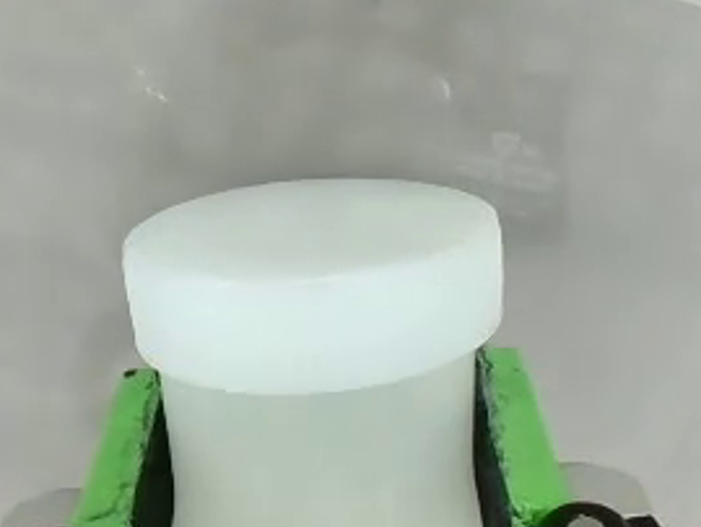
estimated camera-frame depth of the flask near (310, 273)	11.8cm.
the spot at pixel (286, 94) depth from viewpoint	14.8cm.
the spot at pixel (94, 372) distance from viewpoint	17.4cm.
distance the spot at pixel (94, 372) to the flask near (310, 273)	7.3cm.
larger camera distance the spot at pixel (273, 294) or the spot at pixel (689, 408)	The spot at pixel (689, 408).
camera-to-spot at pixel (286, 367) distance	12.0cm.
